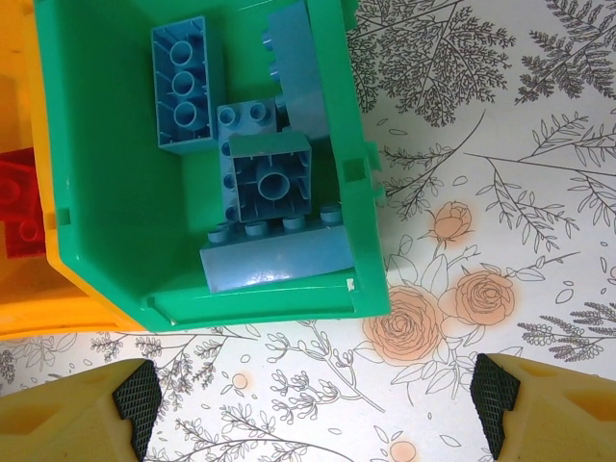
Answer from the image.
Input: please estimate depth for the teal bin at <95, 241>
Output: Looking through the camera, the teal bin at <95, 241> is about 5.8 inches away.
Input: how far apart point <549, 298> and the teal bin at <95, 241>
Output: Straight-line distance, point <549, 298> to the teal bin at <95, 241>: 7.8 inches.
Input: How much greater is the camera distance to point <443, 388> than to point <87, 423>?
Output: The difference in camera distance, point <443, 388> minus point <87, 423>, is 4.7 inches.
